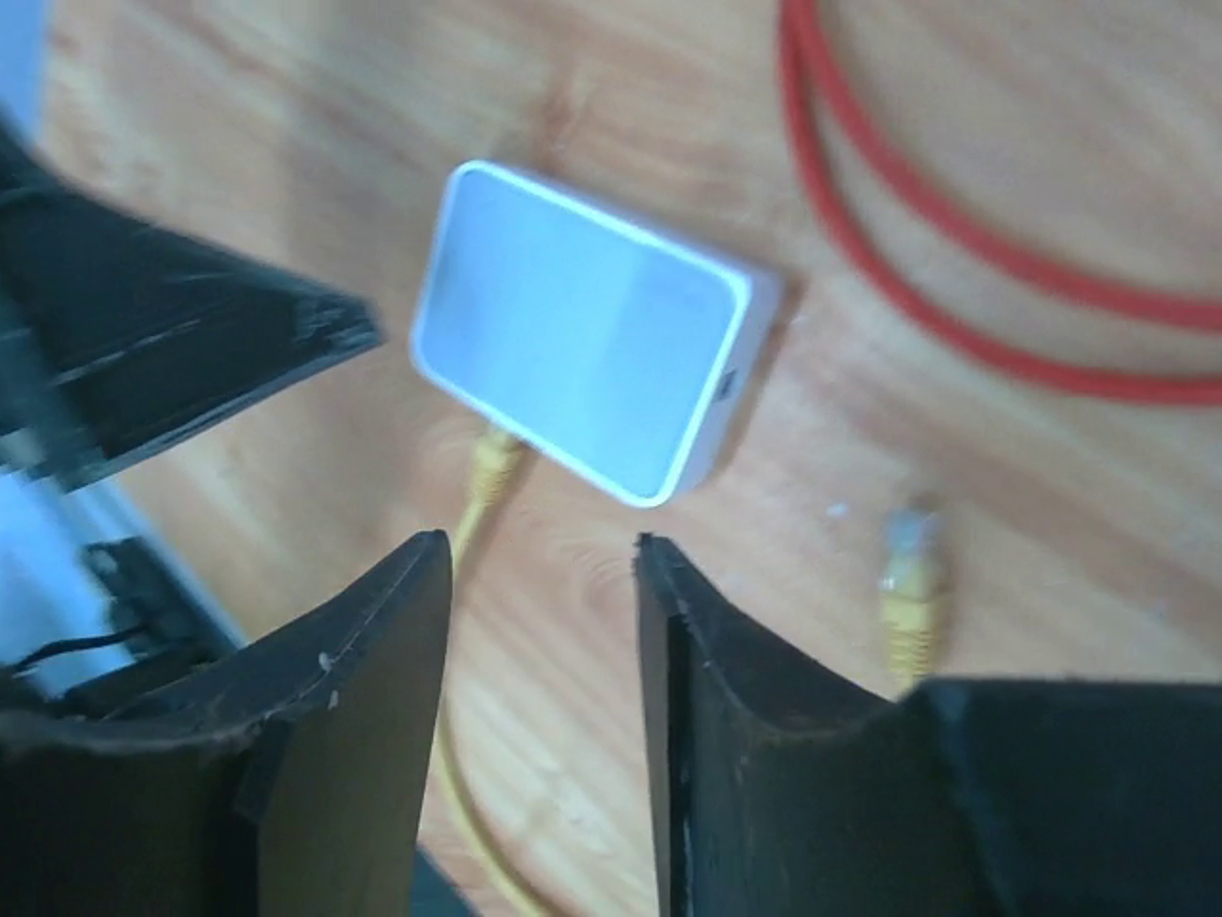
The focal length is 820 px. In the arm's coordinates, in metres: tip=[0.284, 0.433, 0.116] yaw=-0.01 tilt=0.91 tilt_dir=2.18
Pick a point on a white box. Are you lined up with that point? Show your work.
White box: pixel (590, 323)
Spot straight below the gripper: (765, 464)
Error right in the picture: about -0.042 m
Error up in the picture: about 0.039 m
Picture right, in the arm's axes = (cos(yaw), sin(yaw)) = (cos(-0.01), sin(-0.01)) = (1.000, -0.010)
Picture up, in the arm's axes = (-sin(yaw), cos(yaw)) = (0.010, 1.000)
Move = error right * picture right + error up * picture up = -0.042 * (1.000, -0.010) + 0.039 * (0.010, 1.000) = (-0.042, 0.039) m
Target = tip + move = (0.284, 0.433) + (-0.042, 0.039) = (0.242, 0.472) m
Length of the move = sqrt((-0.042)^2 + 0.039^2) = 0.057 m
Lined up (within 0.02 m)? 0.057 >= 0.02, so no
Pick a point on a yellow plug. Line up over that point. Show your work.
Yellow plug: pixel (917, 564)
Spot straight below the gripper: (765, 464)
Error right in the picture: about 0.043 m
Error up in the picture: about -0.019 m
Picture right, in the arm's axes = (cos(yaw), sin(yaw)) = (cos(-0.01), sin(-0.01)) = (1.000, -0.010)
Picture up, in the arm's axes = (-sin(yaw), cos(yaw)) = (0.010, 1.000)
Move = error right * picture right + error up * picture up = 0.043 * (1.000, -0.010) + (-0.019) * (0.010, 1.000) = (0.043, -0.019) m
Target = tip + move = (0.284, 0.433) + (0.043, -0.019) = (0.327, 0.414) m
Length of the move = sqrt(0.043^2 + (-0.019)^2) = 0.047 m
Lined up to begin with (within 0.02 m)? 0.047 >= 0.02, so no
